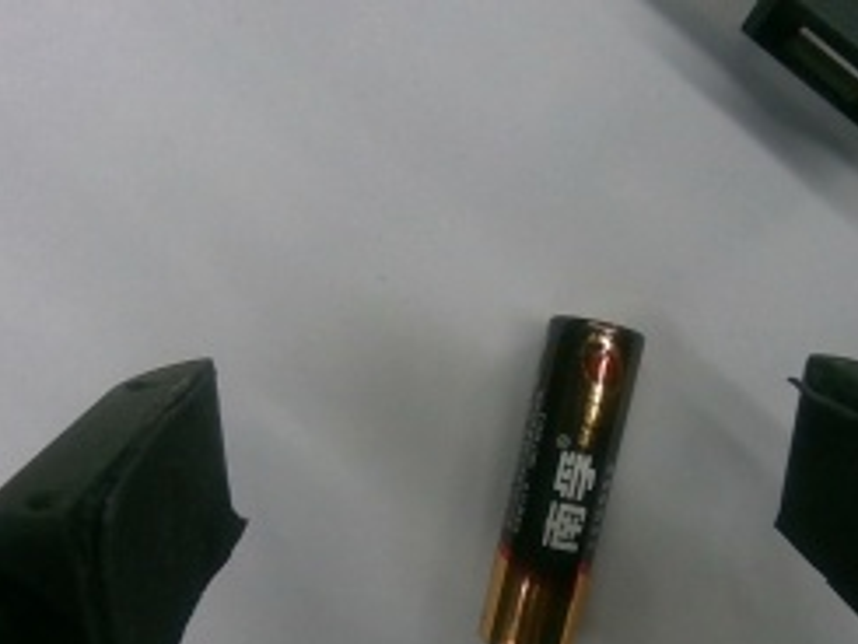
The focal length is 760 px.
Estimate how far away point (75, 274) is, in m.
0.120
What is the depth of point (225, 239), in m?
0.118
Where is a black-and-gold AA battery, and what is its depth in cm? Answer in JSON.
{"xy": [593, 348], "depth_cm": 10.3}
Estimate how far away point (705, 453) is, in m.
0.115
